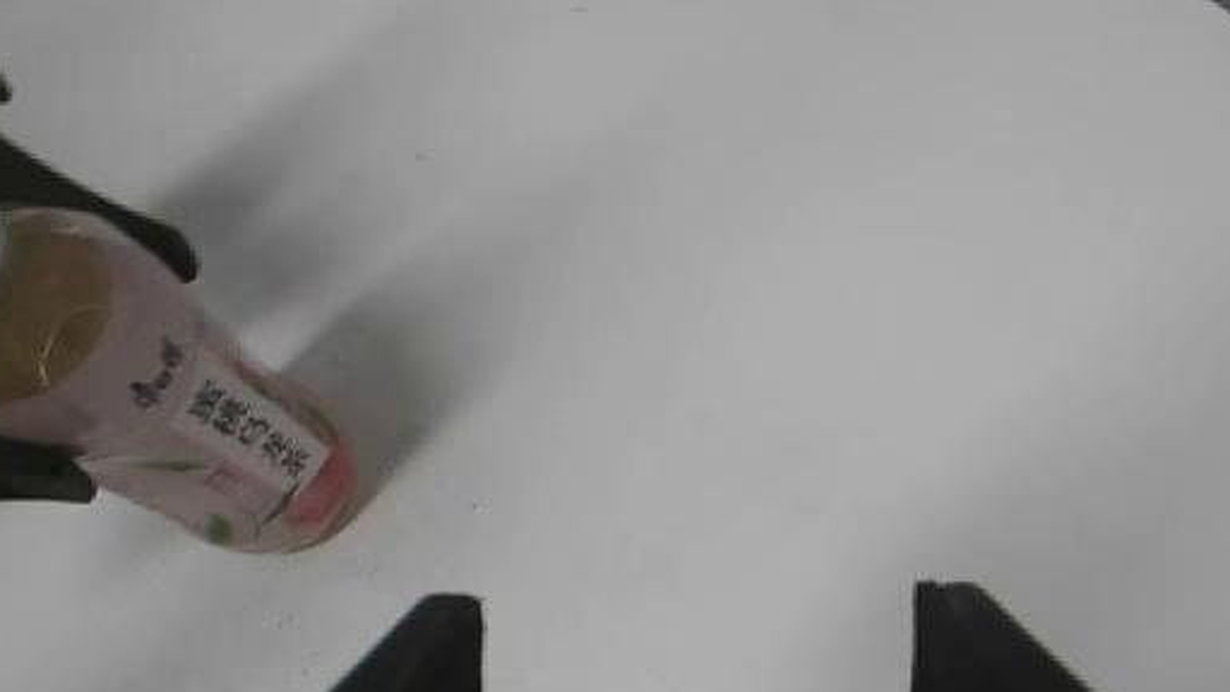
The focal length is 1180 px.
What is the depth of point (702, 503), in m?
0.442
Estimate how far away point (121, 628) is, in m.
0.441
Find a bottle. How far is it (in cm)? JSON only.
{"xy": [70, 342], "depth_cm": 28.3}
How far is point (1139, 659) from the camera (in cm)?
41.4
